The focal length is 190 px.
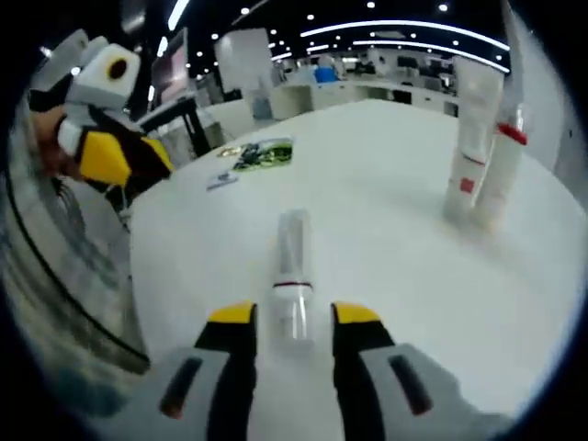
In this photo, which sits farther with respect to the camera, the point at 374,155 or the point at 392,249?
the point at 374,155

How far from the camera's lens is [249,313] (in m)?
0.09

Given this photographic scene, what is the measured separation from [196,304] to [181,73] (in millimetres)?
623

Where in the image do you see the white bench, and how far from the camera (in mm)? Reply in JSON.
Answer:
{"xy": [386, 230], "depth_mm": 181}

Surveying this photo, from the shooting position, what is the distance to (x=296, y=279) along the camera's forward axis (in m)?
0.13

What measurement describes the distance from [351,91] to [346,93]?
0.08m

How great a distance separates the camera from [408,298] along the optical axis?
4.90 inches

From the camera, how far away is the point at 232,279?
16.6 cm

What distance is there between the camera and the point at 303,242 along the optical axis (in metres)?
0.15

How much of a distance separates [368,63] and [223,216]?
5641 millimetres

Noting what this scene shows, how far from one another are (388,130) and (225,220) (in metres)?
0.44

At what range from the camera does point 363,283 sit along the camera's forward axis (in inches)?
5.67

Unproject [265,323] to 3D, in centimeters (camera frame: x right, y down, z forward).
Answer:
(-2.2, 8.0, 13.1)

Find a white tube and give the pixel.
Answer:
[469,137]

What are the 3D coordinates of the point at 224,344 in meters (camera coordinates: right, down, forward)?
(-0.029, 0.051, 0.063)

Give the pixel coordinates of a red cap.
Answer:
(512, 134)

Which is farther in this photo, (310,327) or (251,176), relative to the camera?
(251,176)

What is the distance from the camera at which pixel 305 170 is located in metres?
0.30

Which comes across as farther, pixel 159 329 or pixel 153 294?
pixel 153 294

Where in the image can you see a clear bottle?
(292, 266)

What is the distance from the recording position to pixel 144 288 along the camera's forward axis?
0.545 feet
